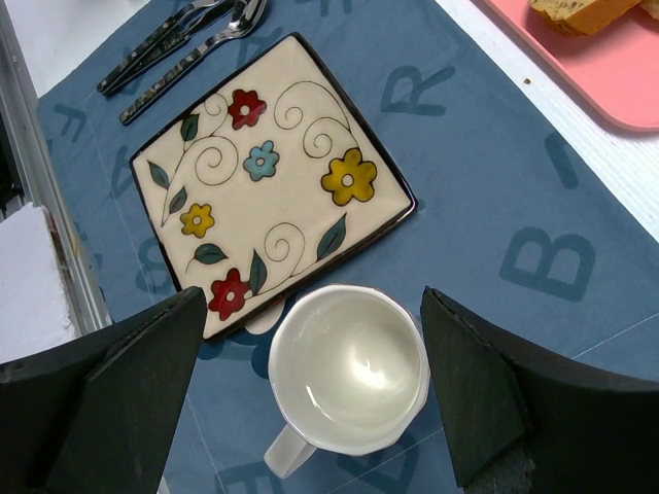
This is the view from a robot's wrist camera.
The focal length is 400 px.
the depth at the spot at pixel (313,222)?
335 millimetres
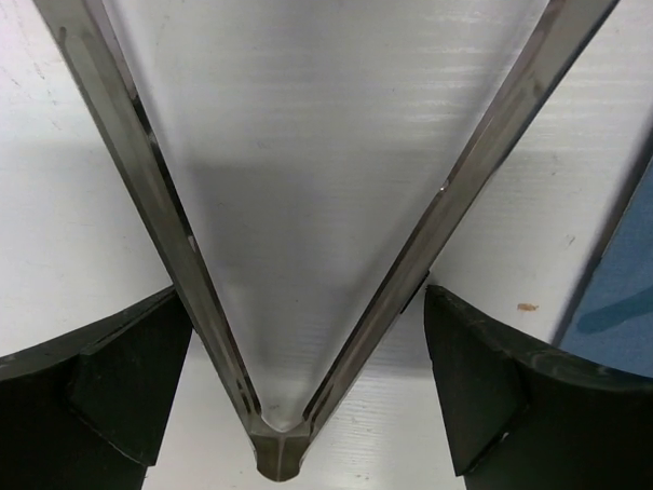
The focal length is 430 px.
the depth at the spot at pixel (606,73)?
104 millimetres
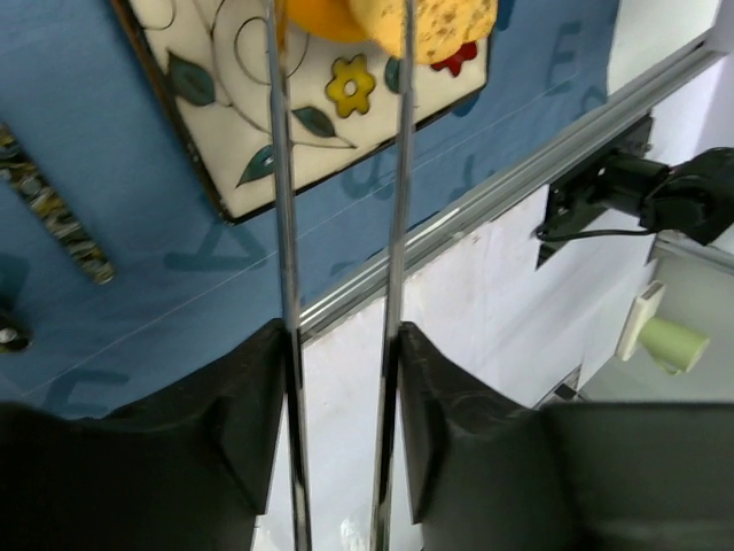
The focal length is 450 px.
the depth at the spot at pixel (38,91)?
178 millimetres
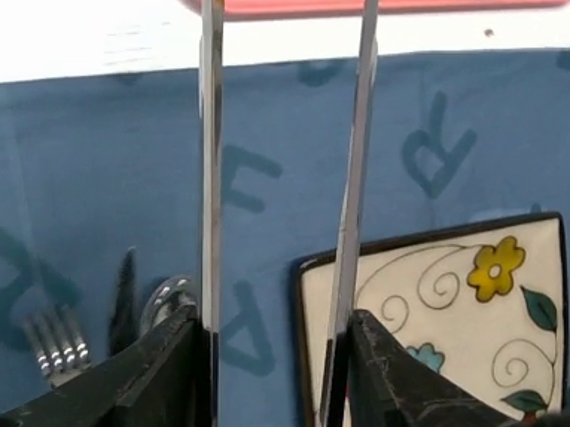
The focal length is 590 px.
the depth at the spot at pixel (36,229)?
293 millimetres
